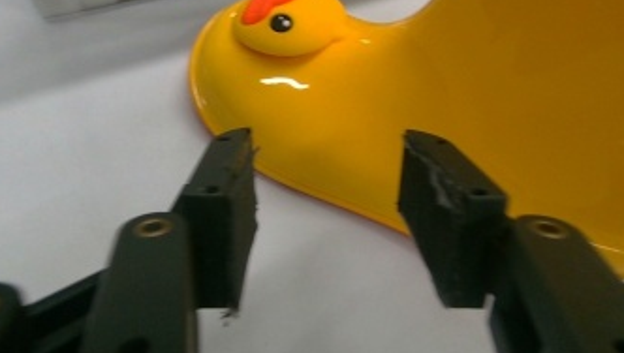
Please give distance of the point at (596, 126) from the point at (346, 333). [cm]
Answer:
10.8
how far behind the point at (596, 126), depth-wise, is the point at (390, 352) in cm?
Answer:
2.9
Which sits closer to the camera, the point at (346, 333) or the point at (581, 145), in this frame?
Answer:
point at (581, 145)
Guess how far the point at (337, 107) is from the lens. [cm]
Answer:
16.0
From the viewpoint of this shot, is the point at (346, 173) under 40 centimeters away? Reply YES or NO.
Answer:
YES
